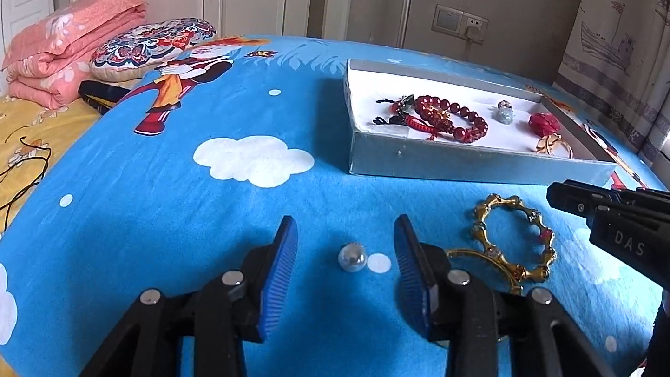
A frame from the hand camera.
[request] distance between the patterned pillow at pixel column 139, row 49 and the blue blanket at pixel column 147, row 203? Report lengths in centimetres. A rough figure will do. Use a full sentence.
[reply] Measured in 3D, the distance from the patterned pillow at pixel column 139, row 49 to the blue blanket at pixel column 147, row 203 is 57 cm.
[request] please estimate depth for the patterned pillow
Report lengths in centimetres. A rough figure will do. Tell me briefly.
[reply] The patterned pillow sits 50 cm from the camera.
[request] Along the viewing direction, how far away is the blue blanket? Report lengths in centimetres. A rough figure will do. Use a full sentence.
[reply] The distance between the lens and the blue blanket is 14 cm.
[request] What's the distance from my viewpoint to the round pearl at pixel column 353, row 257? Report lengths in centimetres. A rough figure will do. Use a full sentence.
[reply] Measured from the camera, the round pearl at pixel column 353, row 257 is 13 cm away.
